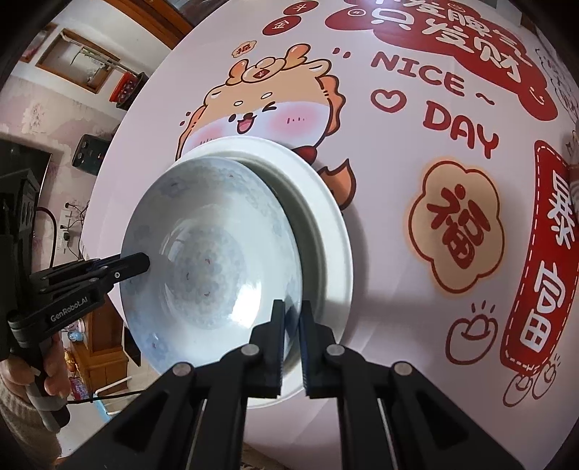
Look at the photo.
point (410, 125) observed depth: 13 centimetres
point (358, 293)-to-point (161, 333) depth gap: 3 centimetres
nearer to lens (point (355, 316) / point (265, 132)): Point (355, 316)
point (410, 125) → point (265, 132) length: 12 centimetres
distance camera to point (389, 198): 14 centimetres
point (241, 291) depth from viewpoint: 15 centimetres
